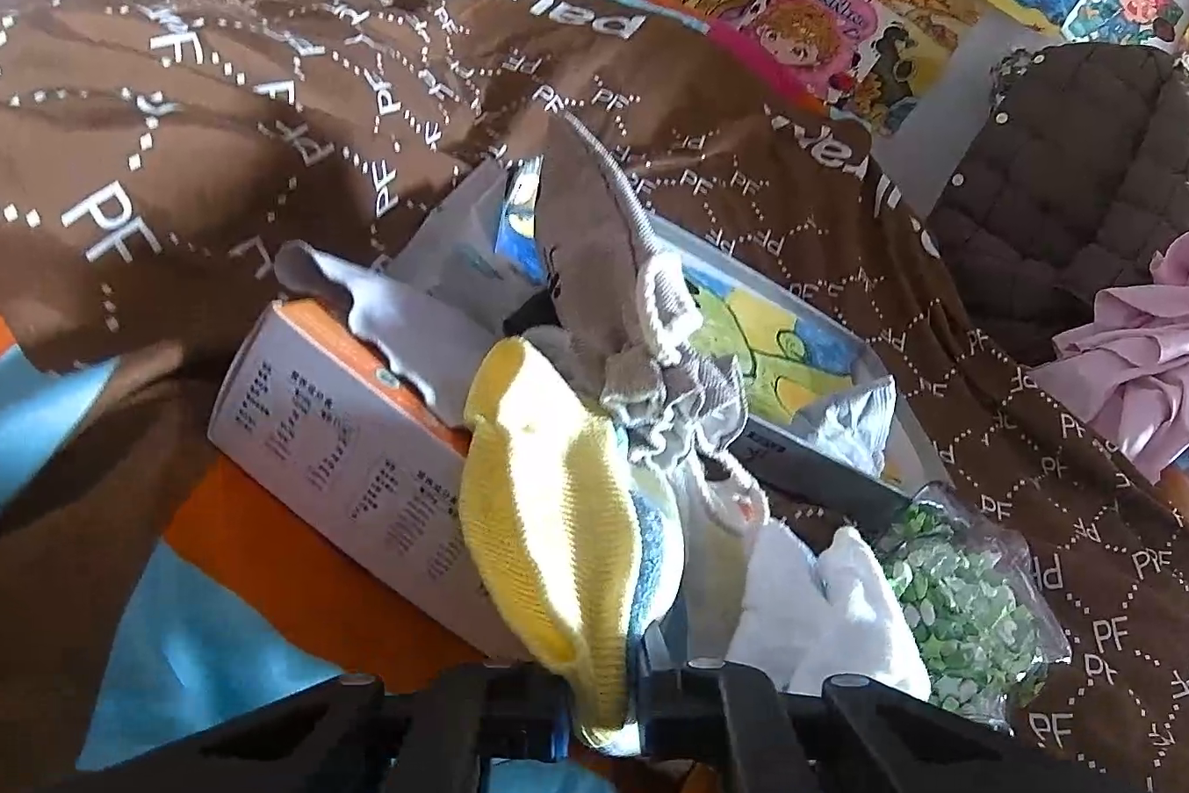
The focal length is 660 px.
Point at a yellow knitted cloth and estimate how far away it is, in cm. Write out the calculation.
Position in the image: (549, 522)
Endpoints: (469, 548), (636, 523)
Size in the image = sqrt((636 - 469)**2 + (548 - 523)**2) = 169 px
Actual size ~ 3.7 cm
Distance = focal length * actual size / size in the image = 660 * 3.7 / 169 = 14.4 cm
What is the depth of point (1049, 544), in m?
0.418
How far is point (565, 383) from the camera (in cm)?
19.0
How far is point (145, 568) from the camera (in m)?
0.120
